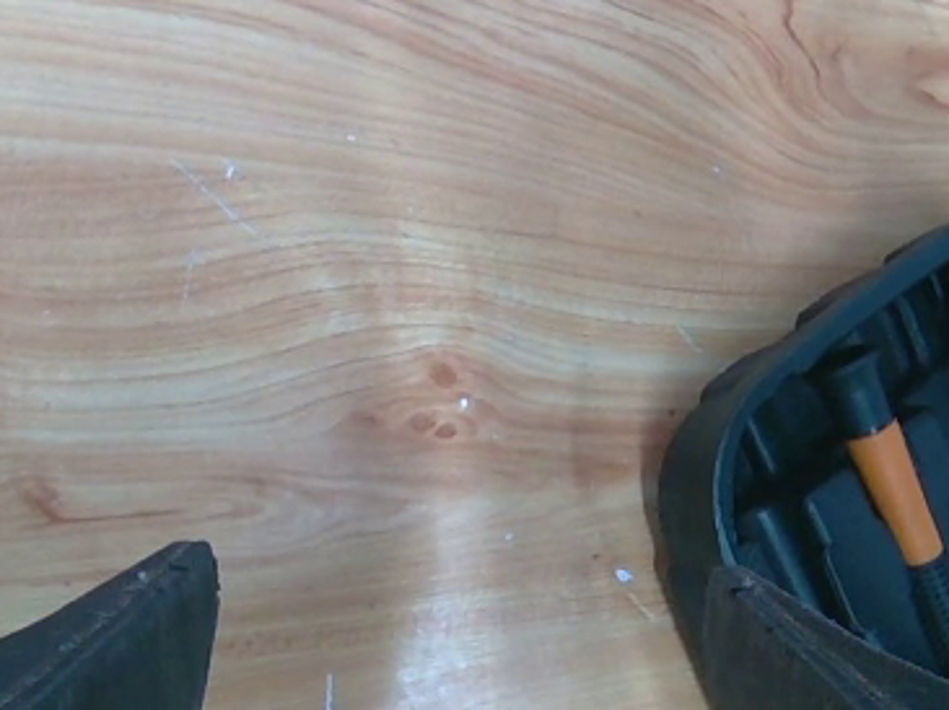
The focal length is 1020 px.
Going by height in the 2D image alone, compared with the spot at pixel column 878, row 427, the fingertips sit lower.
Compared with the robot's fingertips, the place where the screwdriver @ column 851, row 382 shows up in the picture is higher.
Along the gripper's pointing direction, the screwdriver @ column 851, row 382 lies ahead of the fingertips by 68 millimetres.
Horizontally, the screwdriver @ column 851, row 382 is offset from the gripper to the right.
